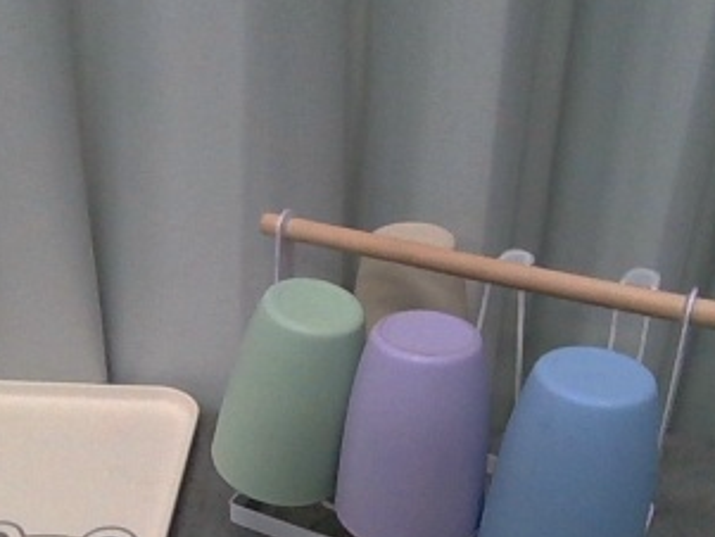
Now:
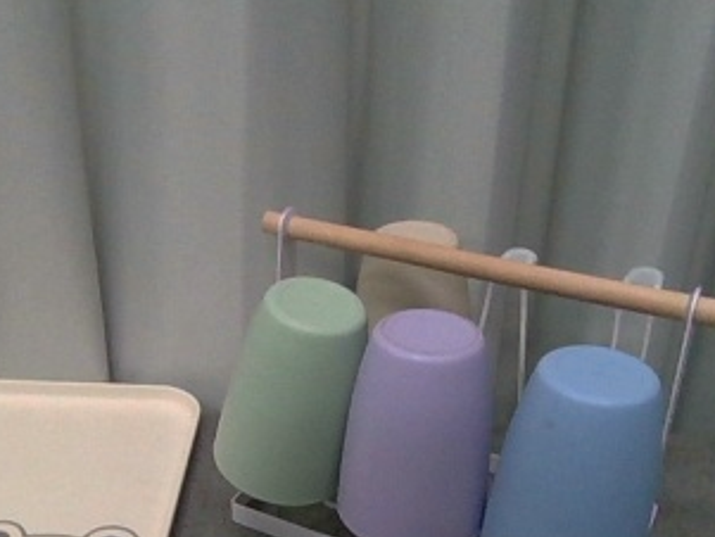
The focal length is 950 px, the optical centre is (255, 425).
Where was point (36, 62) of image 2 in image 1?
[35, 64]
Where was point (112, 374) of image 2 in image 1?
[111, 375]
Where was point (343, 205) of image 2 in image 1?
[341, 207]
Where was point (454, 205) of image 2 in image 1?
[452, 207]
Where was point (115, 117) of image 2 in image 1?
[113, 119]
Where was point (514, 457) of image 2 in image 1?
[511, 457]
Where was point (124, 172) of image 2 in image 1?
[123, 173]
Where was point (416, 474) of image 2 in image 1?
[414, 474]
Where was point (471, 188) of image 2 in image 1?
[468, 190]
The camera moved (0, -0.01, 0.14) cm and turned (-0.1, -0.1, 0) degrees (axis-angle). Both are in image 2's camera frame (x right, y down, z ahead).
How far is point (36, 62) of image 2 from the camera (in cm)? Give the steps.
Same point in image 1: (35, 64)
Lens distortion: small
With the camera's turn undone = (35, 64) rotated by (0.1, 0.1, 0) degrees = (37, 62)
Parallax in x = 37 - 36 = 1 px, too small to triangulate
Depth ≈ 56.5 cm
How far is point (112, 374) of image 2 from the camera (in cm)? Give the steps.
Same point in image 1: (111, 375)
Lens distortion: small
With the camera's turn undone = (111, 375) rotated by (0.1, 0.1, 0) degrees = (113, 373)
Parallax in x = 113 - 112 = 1 px, too small to triangulate
Depth ≈ 71.6 cm
